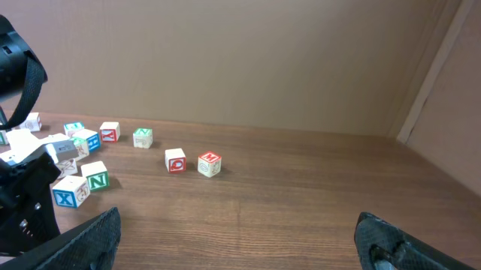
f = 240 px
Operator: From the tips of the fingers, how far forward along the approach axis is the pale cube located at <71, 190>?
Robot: 0.185 m.
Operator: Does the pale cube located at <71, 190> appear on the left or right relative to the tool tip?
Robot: Left.
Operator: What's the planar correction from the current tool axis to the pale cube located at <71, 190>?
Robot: Left by 0.221 m, then down by 0.128 m.
